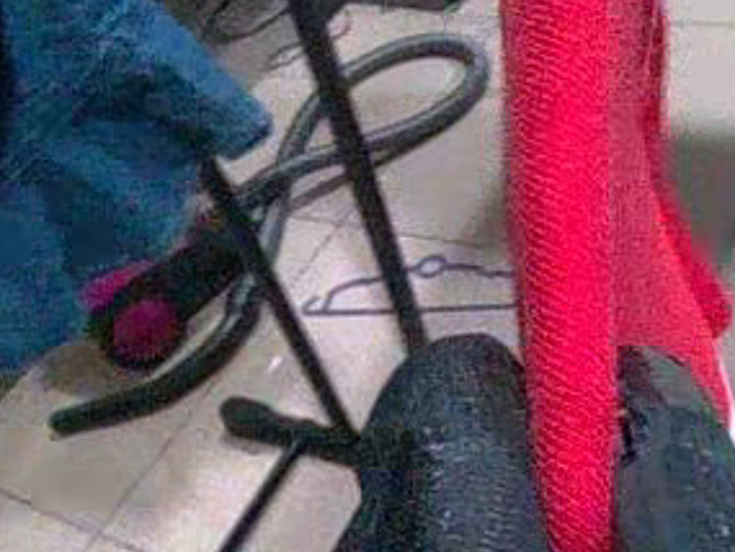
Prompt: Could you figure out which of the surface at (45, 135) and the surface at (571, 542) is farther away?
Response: the surface at (45, 135)

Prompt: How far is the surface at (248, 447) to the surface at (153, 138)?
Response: 57.1 centimetres

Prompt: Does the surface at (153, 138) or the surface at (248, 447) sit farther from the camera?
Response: the surface at (248, 447)

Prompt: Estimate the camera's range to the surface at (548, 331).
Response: 7.1 centimetres

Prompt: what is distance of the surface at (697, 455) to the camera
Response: 6.9 centimetres

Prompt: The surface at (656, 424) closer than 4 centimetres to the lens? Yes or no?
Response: no

